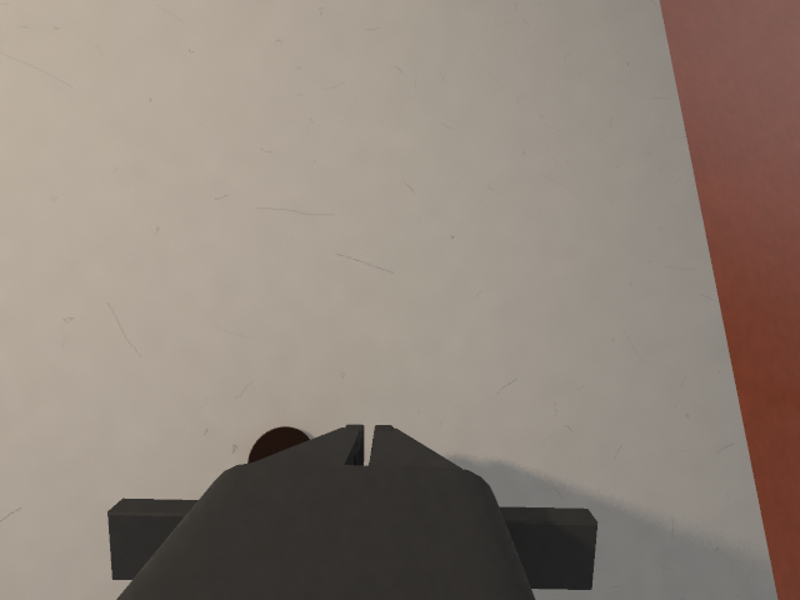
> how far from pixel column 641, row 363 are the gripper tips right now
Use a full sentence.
The distance from the fingertips to pixel column 641, row 363 is 19.4 cm.
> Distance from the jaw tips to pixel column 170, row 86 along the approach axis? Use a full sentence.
Along the tool axis, pixel column 170, row 86 sits beyond the tool tip by 4.2 cm.
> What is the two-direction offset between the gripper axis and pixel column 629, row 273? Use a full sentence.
Aligning the claw with pixel column 629, row 273 in the gripper's frame takes 16.4 cm to the right and 5.9 cm up.
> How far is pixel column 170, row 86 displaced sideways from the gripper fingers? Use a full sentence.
The lateral offset of pixel column 170, row 86 from the gripper fingertips is 8.9 cm to the left.
